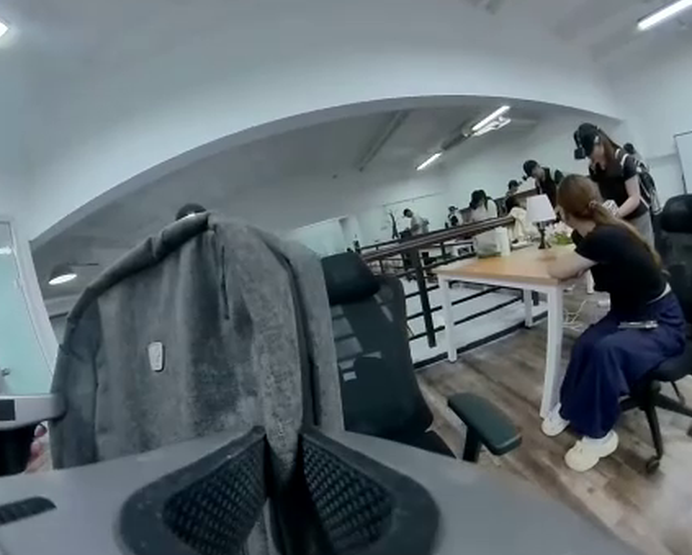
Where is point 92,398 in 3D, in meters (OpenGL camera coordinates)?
(-0.217, -0.103, -0.127)

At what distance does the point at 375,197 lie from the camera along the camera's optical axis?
6865 millimetres

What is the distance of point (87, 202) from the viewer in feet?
4.648

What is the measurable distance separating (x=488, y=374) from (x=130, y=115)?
3654 mm

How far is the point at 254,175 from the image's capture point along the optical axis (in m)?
5.159

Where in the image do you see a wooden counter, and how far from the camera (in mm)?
(509,270), 1336 mm

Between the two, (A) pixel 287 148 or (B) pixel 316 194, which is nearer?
(A) pixel 287 148

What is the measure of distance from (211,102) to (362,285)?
2009 mm

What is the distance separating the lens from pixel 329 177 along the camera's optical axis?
21.717 ft

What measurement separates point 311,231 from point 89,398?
7167 mm

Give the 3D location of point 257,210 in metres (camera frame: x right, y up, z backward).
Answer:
(-2.274, 1.839, -6.238)

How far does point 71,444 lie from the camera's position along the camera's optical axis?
0.101 metres

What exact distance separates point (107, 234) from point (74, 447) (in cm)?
669.1

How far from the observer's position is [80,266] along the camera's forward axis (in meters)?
3.439

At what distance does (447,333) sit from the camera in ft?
6.715

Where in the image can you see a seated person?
[614, 308]

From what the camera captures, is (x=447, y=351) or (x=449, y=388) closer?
(x=449, y=388)

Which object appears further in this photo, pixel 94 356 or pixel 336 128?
pixel 336 128

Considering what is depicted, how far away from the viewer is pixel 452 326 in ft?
6.641
